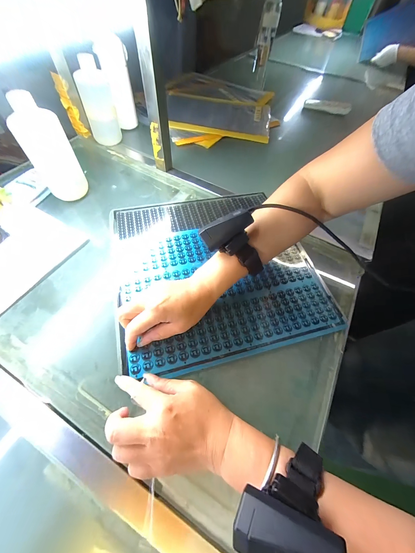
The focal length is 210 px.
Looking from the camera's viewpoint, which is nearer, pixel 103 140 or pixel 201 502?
pixel 201 502

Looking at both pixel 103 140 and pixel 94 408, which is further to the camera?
pixel 103 140

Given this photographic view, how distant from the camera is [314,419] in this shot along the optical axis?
27.3 centimetres

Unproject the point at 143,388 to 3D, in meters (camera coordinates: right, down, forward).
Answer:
(-0.077, 0.135, 0.255)

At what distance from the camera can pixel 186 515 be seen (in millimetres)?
228

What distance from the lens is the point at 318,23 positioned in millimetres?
1679

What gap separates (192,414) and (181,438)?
0.024 meters

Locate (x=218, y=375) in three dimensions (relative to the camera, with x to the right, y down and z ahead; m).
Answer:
(0.016, 0.144, 0.308)

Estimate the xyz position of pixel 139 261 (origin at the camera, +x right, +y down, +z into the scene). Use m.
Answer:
(-0.123, -0.027, 0.380)

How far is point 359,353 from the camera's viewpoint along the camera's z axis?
656mm

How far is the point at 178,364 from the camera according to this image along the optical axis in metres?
0.295

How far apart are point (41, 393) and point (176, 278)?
23.6cm

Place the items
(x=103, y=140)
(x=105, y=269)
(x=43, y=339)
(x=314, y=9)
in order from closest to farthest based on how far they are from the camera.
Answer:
(x=43, y=339) < (x=105, y=269) < (x=103, y=140) < (x=314, y=9)

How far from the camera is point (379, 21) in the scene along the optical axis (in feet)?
5.107

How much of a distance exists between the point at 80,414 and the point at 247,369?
0.746 ft

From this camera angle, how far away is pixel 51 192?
0.433 m

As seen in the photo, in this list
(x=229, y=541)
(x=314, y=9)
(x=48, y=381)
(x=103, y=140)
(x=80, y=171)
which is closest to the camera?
(x=229, y=541)

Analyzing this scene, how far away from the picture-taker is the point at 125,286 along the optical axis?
1.157 feet

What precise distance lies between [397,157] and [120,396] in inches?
15.89

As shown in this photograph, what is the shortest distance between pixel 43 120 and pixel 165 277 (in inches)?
13.01

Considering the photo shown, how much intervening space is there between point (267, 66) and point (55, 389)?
1525 mm

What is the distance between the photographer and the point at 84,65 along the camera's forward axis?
455mm

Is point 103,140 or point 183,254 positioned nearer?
point 183,254
